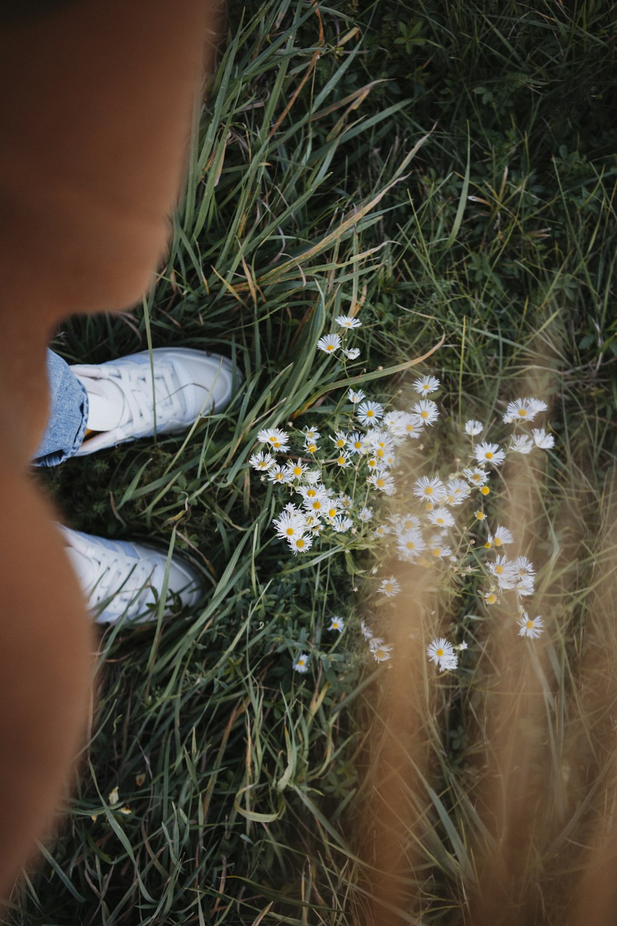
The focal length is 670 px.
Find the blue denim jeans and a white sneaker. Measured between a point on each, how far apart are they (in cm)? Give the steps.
Blue denim jeans: at (62, 414), depth ~ 69.3 cm
White sneaker: at (137, 396), depth ~ 81.0 cm
Offset across the image ~ 5.7 cm
Depth offset = 81.0 - 69.3 = 11.7 cm
Distance = sqrt(offset across the image**2 + depth offset**2) = sqrt(5.7**2 + 11.7**2) = 13.0 cm
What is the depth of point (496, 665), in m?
0.83
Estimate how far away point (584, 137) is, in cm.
89.7
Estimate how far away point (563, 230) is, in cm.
87.2
